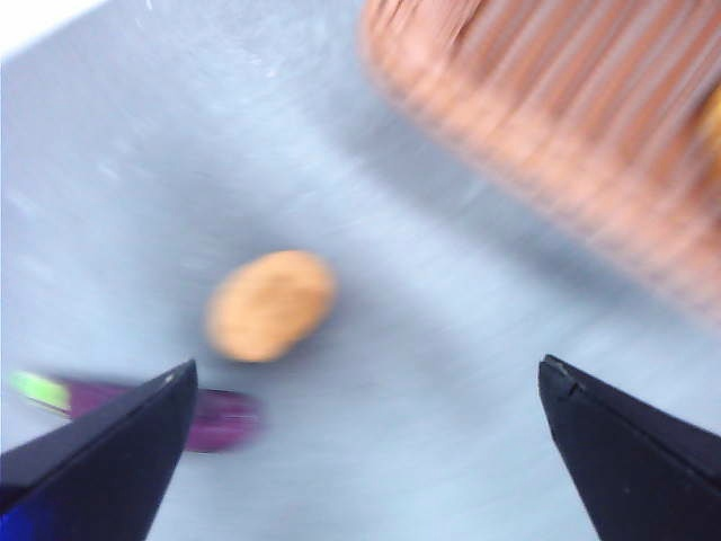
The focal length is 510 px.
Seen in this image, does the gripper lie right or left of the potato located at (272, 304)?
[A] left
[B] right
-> B
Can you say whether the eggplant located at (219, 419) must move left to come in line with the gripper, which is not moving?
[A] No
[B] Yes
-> A
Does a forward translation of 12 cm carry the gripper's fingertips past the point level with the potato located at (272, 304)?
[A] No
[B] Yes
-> A
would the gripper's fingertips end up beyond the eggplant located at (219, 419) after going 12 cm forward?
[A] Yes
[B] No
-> B
